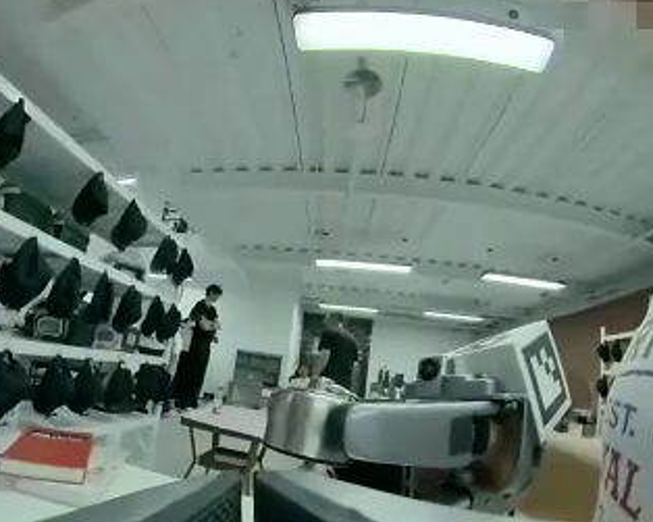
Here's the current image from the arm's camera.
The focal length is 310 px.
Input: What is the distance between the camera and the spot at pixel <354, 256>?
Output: 4.632 m
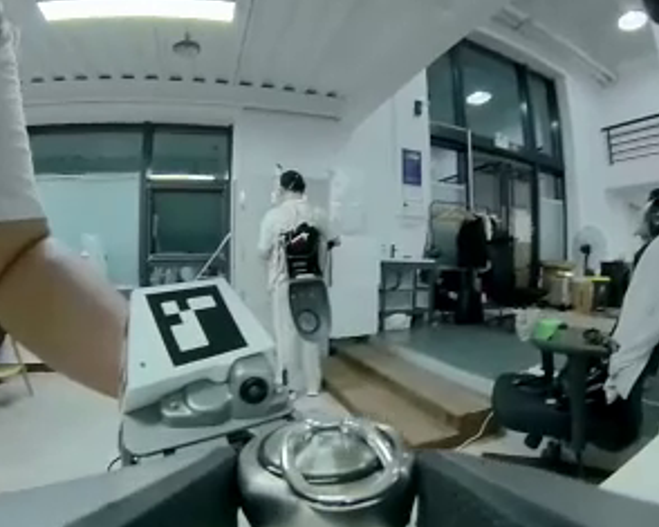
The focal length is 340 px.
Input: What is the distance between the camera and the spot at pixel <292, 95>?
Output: 3.321 m
